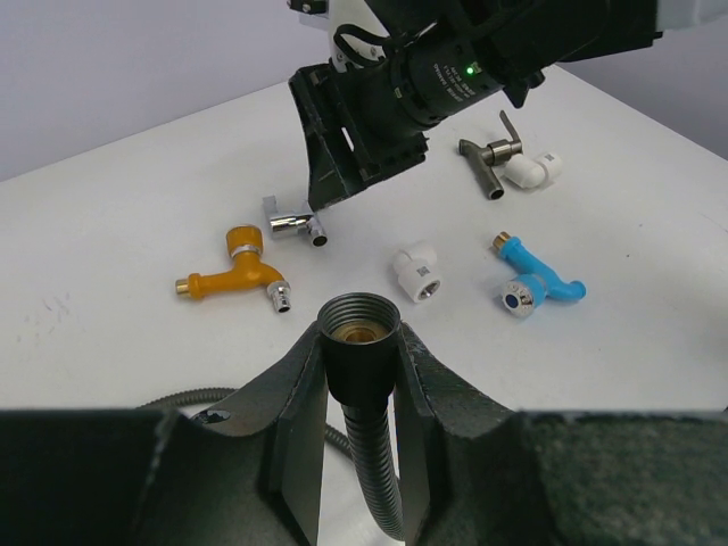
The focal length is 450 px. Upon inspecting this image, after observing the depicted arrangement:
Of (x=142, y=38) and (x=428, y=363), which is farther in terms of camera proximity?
(x=142, y=38)

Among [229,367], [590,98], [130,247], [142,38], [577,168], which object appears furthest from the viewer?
[590,98]

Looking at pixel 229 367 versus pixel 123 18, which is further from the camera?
pixel 123 18

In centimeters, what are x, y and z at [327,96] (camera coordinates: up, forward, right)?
(13.7, 33.2, -3.0)

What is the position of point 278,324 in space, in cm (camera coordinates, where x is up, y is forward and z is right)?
(-4.5, 44.6, -8.8)

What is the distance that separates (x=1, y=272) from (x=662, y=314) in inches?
27.74

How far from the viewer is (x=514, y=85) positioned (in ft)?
0.868

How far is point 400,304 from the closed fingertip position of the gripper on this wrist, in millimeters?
319

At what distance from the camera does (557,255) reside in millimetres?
515

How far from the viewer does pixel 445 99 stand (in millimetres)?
288

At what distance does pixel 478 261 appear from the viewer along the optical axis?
50.5 centimetres

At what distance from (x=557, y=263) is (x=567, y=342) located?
10.3 centimetres

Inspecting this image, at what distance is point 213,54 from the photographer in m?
0.611

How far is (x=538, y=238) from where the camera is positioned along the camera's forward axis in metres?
0.529

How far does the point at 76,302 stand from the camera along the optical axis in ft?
1.479

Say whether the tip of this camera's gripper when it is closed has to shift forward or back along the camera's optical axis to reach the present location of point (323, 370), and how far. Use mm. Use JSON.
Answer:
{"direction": "back", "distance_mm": 32}

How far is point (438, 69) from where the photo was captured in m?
0.276

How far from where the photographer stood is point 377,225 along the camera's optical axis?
530 millimetres

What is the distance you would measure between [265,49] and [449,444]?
0.718 metres

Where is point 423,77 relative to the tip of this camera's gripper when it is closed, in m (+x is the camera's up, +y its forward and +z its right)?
(0.146, 0.135, 0.038)

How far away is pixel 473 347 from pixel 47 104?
1.857ft

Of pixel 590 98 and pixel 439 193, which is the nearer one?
pixel 439 193

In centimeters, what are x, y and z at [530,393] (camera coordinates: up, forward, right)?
(-10.6, 41.5, 15.3)

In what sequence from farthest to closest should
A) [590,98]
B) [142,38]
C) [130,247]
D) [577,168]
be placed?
[590,98] → [577,168] → [142,38] → [130,247]

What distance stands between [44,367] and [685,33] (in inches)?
35.90

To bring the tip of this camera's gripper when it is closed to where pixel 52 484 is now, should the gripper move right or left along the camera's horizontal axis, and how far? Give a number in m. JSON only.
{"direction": "left", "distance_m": 0.020}

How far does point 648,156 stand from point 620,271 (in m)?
0.238
